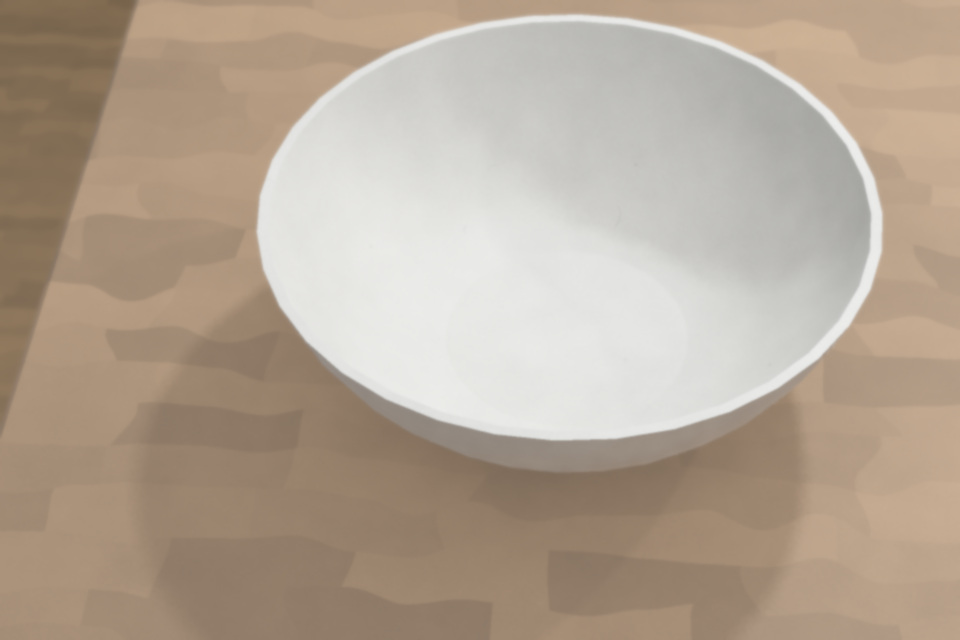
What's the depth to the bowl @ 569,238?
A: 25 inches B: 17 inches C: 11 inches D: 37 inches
A: 25 inches
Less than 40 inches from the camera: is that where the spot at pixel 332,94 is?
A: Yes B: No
A: Yes
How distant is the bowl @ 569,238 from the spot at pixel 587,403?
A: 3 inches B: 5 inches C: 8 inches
A: 3 inches
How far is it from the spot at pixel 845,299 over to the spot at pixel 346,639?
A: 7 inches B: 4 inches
A: 7 inches
